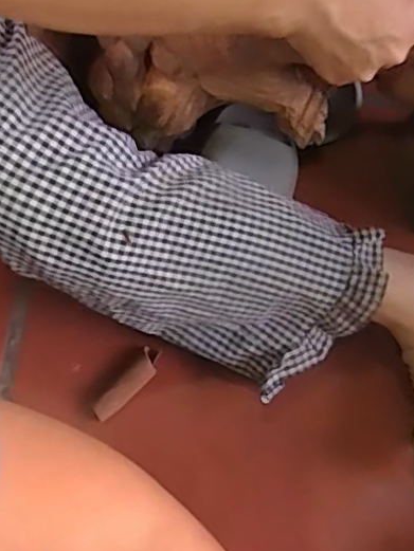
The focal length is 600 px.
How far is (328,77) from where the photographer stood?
380 millimetres

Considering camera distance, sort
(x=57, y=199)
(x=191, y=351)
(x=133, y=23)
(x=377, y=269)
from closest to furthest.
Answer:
(x=133, y=23)
(x=57, y=199)
(x=377, y=269)
(x=191, y=351)

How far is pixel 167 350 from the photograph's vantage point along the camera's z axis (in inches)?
22.66

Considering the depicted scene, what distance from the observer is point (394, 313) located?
0.514 meters

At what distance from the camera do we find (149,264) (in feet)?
1.494

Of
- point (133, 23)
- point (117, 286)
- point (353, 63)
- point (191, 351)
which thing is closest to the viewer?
point (133, 23)

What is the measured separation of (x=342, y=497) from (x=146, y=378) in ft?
0.683

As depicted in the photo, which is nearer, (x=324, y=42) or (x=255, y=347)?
(x=324, y=42)

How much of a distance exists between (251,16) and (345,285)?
24.8 centimetres

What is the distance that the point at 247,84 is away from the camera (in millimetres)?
477

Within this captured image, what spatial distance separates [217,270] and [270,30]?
7.76 inches

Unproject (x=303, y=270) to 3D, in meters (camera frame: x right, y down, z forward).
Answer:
(0.080, -0.005, 0.496)

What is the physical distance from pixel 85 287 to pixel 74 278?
14 millimetres

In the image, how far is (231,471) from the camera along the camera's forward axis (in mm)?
557

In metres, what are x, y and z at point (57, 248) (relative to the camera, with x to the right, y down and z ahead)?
(-0.106, -0.020, 0.426)

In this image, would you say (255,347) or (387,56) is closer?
(387,56)

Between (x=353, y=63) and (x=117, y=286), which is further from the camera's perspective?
(x=117, y=286)

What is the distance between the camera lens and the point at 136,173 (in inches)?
17.50

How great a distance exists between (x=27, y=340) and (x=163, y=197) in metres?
0.230

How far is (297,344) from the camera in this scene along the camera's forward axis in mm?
532

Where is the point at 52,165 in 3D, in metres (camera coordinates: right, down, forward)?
(-0.107, -0.076, 0.410)

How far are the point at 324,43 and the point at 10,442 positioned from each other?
27.9 cm

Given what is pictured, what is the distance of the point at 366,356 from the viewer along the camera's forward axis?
0.572m
